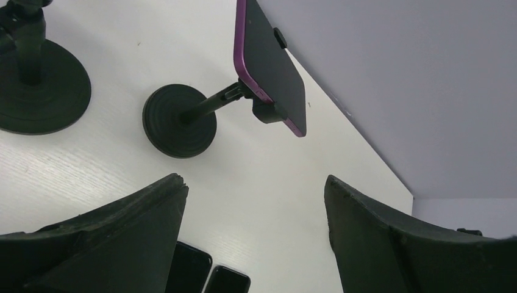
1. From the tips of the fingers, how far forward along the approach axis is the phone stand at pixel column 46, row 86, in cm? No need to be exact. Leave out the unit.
15
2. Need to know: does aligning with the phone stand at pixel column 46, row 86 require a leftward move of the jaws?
Yes.
